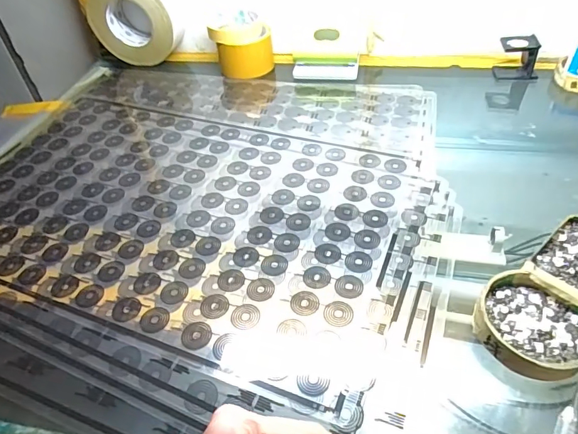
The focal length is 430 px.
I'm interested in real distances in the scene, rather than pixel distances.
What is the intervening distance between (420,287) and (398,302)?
0.085ft

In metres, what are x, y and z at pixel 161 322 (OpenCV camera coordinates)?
(-0.109, 0.089, 0.362)

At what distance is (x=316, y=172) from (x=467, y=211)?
32.0 cm

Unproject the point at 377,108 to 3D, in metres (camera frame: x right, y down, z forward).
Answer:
(0.121, -0.147, 0.579)

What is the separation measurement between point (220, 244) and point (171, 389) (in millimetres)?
145

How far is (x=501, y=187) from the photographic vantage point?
72.1 cm

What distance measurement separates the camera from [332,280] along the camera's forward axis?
1.246 feet

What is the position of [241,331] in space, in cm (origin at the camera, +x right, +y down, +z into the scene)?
(-3.9, 9.4, 34.9)

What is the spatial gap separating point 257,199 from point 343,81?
306mm

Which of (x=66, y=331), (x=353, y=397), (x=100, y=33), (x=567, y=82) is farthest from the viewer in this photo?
(x=100, y=33)

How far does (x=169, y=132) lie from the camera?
575mm

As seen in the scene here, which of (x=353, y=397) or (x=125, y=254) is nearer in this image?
(x=353, y=397)

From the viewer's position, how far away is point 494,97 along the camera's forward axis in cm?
67.3

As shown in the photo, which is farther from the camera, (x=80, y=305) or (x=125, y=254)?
(x=125, y=254)

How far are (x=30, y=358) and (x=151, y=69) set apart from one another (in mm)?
553

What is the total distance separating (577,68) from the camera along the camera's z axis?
585 mm

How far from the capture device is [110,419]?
1.019ft

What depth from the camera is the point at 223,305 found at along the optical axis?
1.210ft

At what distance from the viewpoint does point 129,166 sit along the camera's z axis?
52.5 cm

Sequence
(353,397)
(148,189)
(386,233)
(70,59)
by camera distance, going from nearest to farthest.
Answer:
(353,397), (386,233), (148,189), (70,59)

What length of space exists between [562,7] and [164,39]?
60.7 cm

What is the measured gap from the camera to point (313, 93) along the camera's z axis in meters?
0.624

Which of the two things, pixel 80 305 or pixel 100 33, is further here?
pixel 100 33
